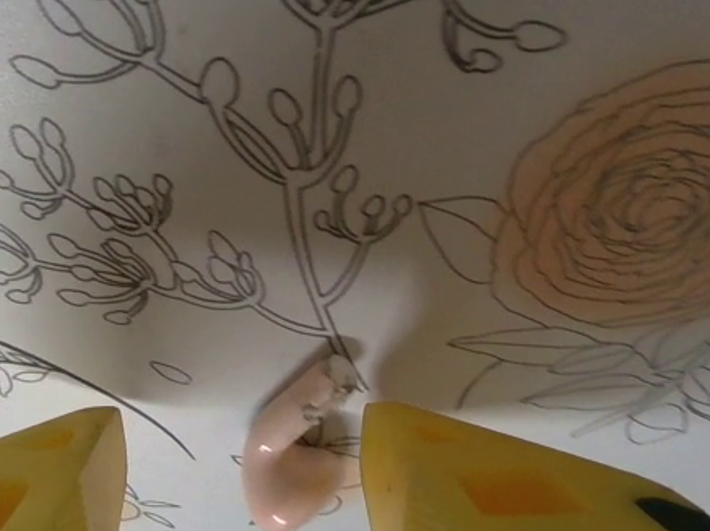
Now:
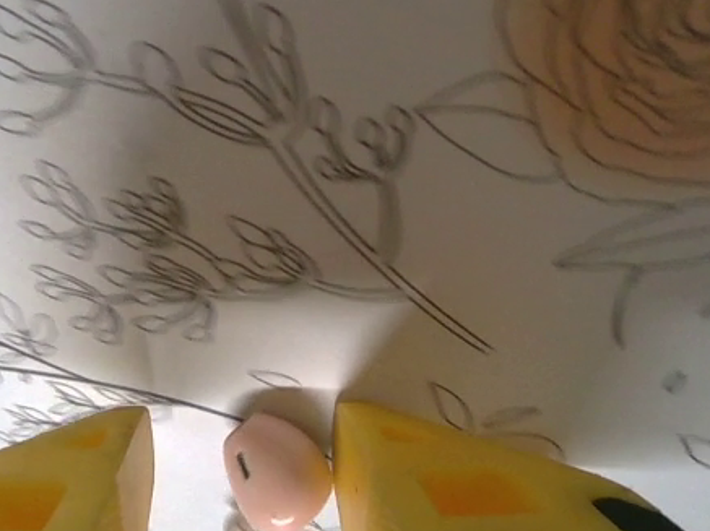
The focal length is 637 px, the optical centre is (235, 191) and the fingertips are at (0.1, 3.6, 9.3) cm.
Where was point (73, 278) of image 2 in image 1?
[14, 234]
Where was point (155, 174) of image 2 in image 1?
[161, 171]
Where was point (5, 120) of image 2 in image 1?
[25, 65]
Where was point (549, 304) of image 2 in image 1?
[428, 369]
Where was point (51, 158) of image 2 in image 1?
[57, 118]
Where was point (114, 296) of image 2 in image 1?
[50, 263]
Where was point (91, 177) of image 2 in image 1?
[92, 152]
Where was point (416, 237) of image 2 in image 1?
[359, 293]
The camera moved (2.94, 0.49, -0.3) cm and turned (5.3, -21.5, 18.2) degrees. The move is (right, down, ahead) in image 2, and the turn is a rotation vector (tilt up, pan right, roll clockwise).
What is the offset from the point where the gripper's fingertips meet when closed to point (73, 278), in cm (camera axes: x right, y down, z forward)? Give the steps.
In image 1: (14, 234)
Lens distortion: small
Corrected for the turn = (14, 234) rotated by (-5.3, 21.5, -18.2) degrees = (289, 317)
Shift in x = 289 - 73 = 216 px
Pixels from centre = 289 - 235 = 54 px
Depth = (focal length × move right - pixels from centre × move ahead) / shift = (637 × 2.94 - 54 × (-0.3)) / 216 = (1872.78 - (-16.2)) / 216 = 1888.98 / 216 = 8.7 cm
Right of the camera = (x - centre x) × depth / focal length = (73 - 235) × 8.7 / 637 = -2.2 cm
Down from the camera = (y - centre y) × depth / focal length = (278 - 191) × 8.7 / 637 = 1.2 cm
From the fingertips = (right, down, depth) - fingertips = (-2.2, 1.2, 8.7) - (0.1, 3.6, 9.3) = (-2.3, -2.4, -0.6) cm
Between the fingers? no
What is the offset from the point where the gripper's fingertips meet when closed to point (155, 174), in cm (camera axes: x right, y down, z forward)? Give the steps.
In image 1: (161, 171)
Lens distortion: small
Corrected for the turn = (161, 171) rotated by (-5.3, 21.5, -18.2) degrees = (407, 216)
Shift in x = 407 - 155 = 252 px
Pixels from centre = 407 - 235 = 172 px
Depth = (focal length × move right - pixels from centre × move ahead) / shift = (637 × 2.94 - 172 × (-0.3)) / 252 = (1872.78 - (-51.6)) / 252 = 1924.38 / 252 = 7.6 cm
Right of the camera = (x - centre x) × depth / focal length = (155 - 235) × 7.6 / 637 = -1.0 cm
Down from the camera = (y - centre y) × depth / focal length = (174 - 191) × 7.6 / 637 = -0.2 cm
From the fingertips = (right, down, depth) - fingertips = (-1.0, -0.2, 7.6) - (0.1, 3.6, 9.3) = (-1.1, -3.8, -1.7) cm
Between the fingers? no
